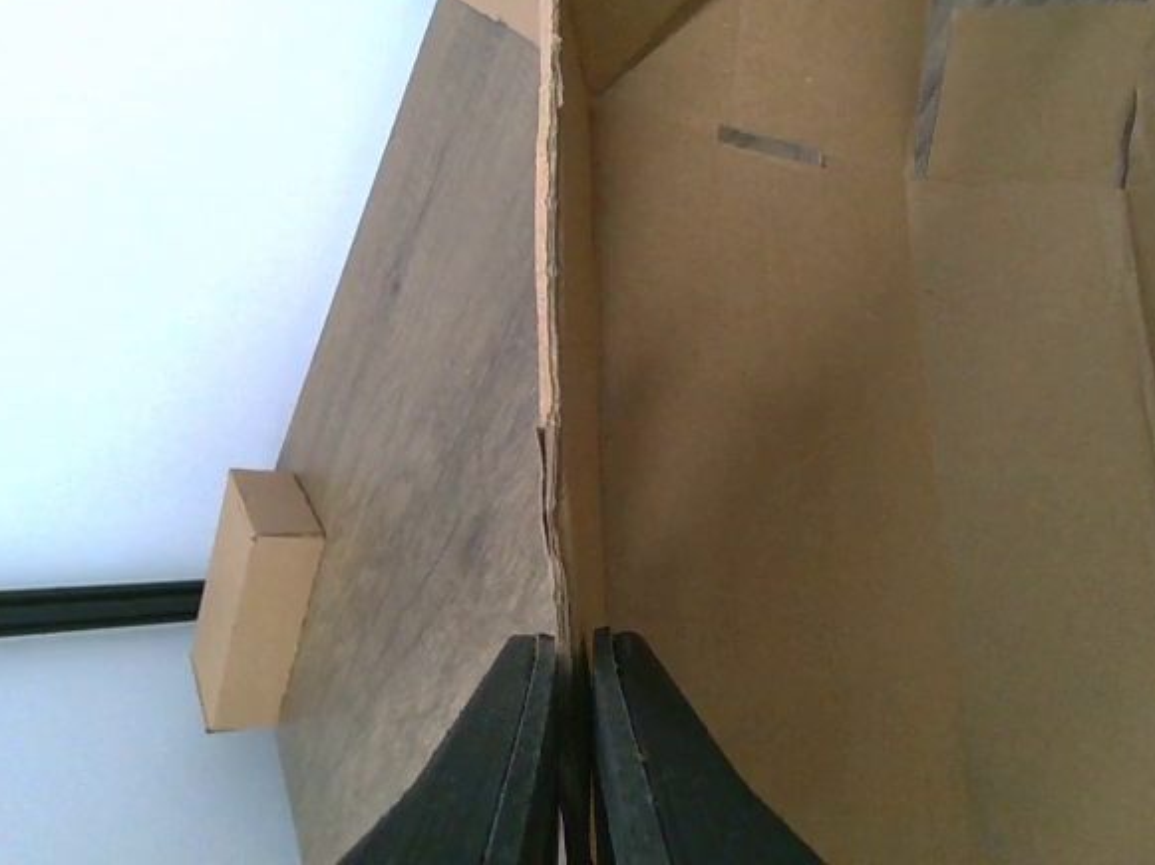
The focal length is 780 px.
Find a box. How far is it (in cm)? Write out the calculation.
Location: (267, 551)
Edges: (228, 728), (284, 474)
Apparent size = √((284 − 228)² + (728 − 474)²) = 260 px
Physical size ≈ 20.1 cm
Depth = focal length × physical size ÷ apparent size = 780 × 20.1 ÷ 260 = 60.3 cm
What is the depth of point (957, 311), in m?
0.20
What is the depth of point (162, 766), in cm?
63.8
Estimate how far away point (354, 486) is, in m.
0.54
